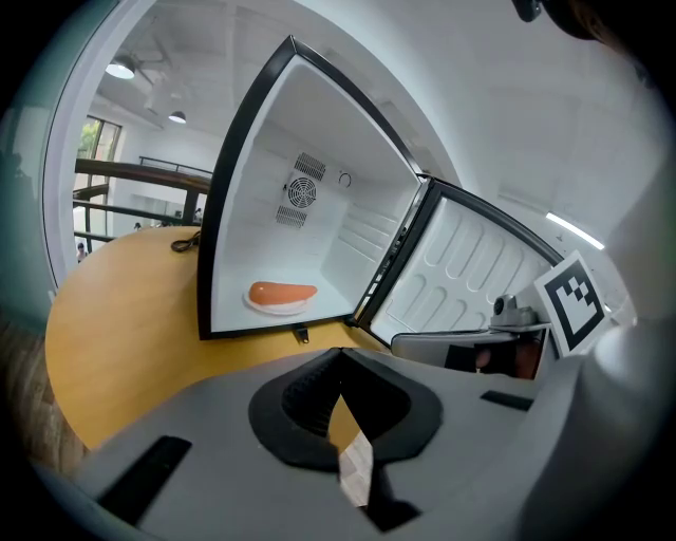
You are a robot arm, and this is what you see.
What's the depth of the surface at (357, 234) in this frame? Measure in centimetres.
49.0

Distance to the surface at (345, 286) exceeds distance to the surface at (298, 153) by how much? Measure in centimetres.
16.6

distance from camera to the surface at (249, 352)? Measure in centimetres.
26.9

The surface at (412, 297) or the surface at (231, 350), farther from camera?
surface at (412, 297)

